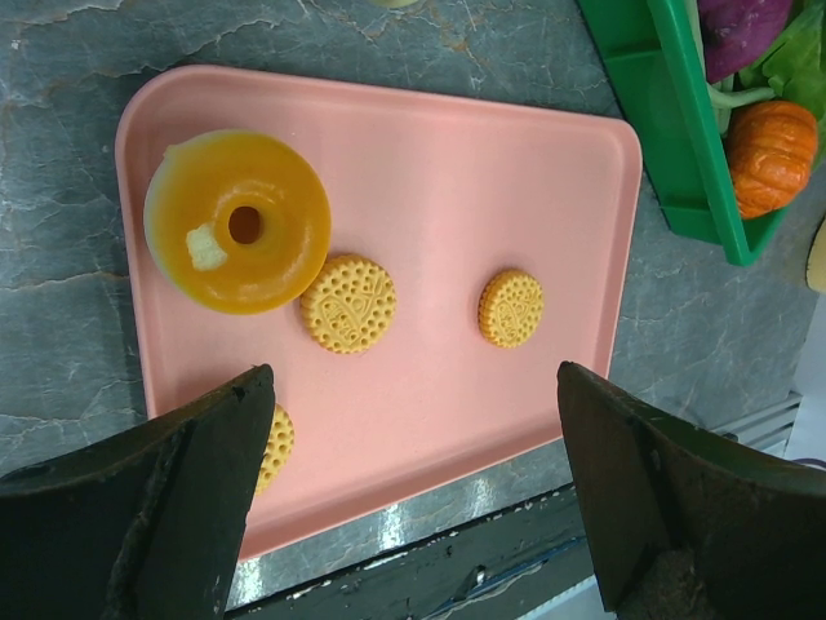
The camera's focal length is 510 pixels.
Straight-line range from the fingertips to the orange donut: 0.089 m.
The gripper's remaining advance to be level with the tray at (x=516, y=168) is 0.168 m.
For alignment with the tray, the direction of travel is right.
